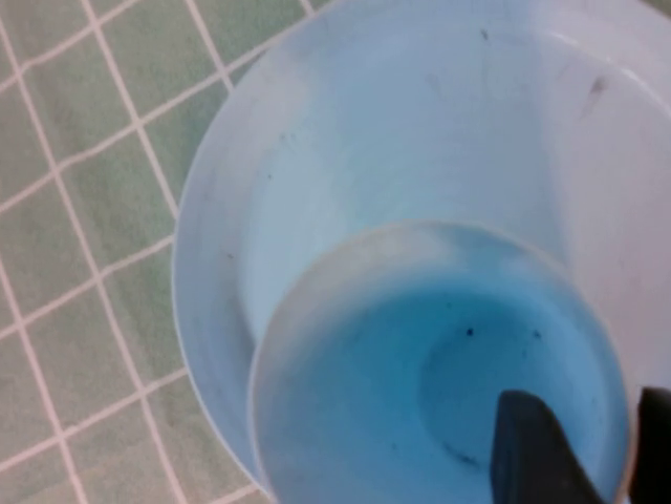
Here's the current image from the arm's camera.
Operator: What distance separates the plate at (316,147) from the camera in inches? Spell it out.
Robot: Nine inches.
